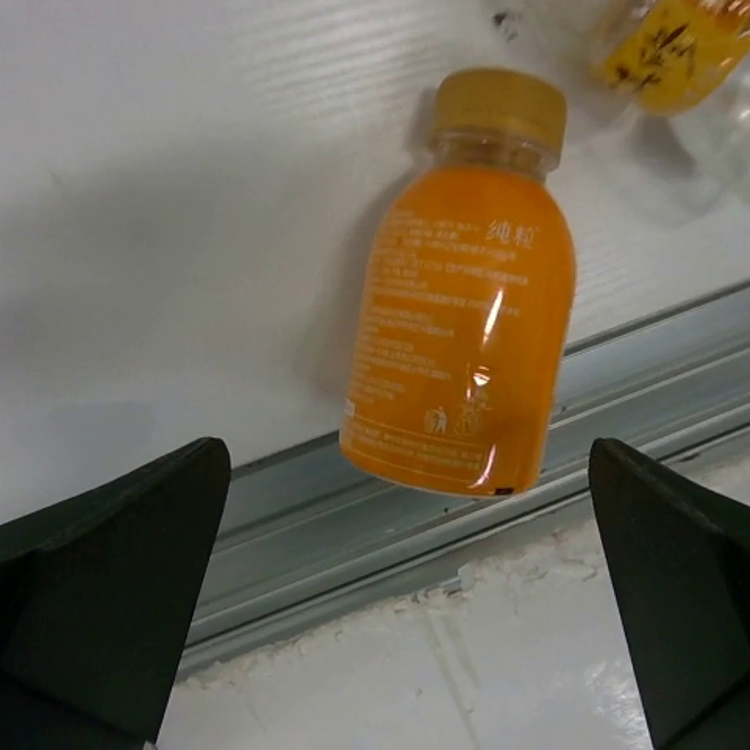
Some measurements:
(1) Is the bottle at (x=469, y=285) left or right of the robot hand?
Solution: Right
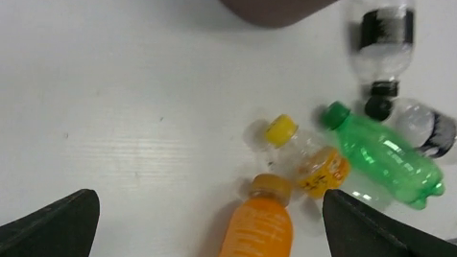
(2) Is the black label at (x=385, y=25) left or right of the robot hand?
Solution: Right
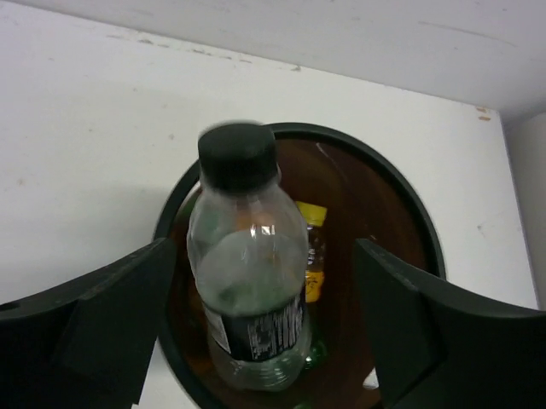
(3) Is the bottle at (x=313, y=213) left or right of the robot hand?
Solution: Right
